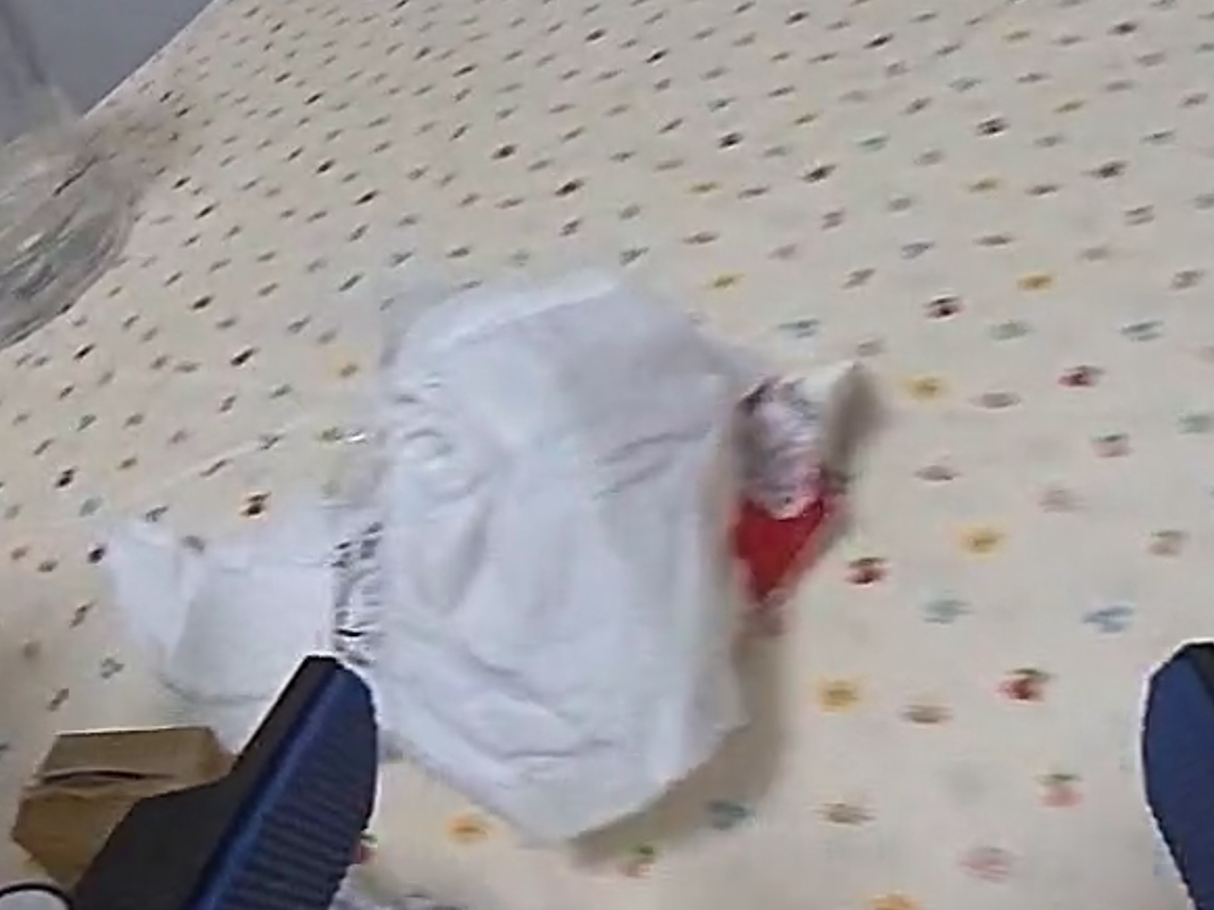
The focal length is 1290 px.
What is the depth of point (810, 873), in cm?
21.9
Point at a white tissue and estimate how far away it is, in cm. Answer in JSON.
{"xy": [562, 435], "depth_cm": 23.5}
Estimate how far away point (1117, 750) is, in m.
0.222
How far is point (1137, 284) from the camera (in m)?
0.321
